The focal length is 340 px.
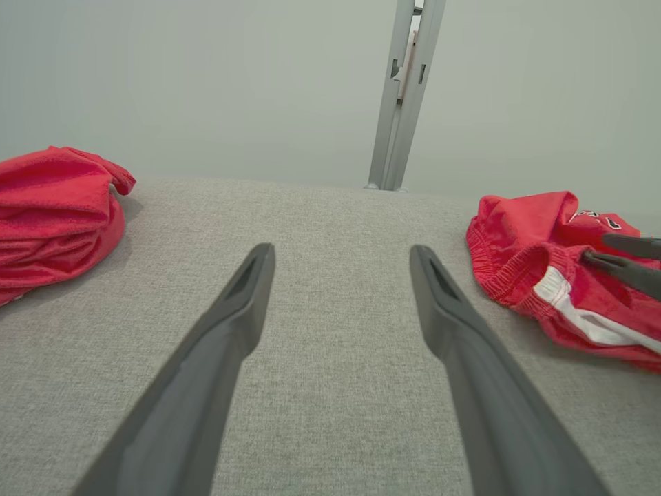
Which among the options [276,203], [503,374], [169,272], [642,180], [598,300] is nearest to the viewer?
[503,374]

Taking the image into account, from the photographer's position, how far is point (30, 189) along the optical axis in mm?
220

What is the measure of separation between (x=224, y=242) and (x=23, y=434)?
18.3cm

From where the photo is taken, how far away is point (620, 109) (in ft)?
2.277

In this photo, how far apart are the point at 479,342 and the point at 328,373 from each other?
6.05 inches

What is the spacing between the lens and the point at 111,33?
1.906ft

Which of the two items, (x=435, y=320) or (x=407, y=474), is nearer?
(x=435, y=320)

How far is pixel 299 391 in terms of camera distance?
0.659ft

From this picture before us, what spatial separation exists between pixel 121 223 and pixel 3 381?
0.149m

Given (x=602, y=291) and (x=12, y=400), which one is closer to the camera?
(x=12, y=400)

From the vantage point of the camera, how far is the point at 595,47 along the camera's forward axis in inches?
24.49

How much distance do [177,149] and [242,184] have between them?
0.377 m

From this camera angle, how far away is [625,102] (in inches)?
26.95

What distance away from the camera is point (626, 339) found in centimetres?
21.3

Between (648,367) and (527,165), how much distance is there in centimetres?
63.3

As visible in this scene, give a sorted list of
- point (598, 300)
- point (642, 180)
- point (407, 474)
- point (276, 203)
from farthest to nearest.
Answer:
point (642, 180)
point (276, 203)
point (598, 300)
point (407, 474)

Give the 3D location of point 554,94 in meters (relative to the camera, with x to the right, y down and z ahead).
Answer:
(0.464, -0.317, 0.671)

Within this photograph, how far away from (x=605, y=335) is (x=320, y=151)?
616 mm

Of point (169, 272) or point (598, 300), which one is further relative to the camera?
point (169, 272)

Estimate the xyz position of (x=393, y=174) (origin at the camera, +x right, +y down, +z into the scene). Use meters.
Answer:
(0.144, -0.168, 0.761)

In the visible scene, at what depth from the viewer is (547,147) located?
0.735 m

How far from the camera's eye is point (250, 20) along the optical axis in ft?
1.918

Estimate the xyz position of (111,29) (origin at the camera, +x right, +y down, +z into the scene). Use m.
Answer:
(-0.394, -0.393, 0.577)
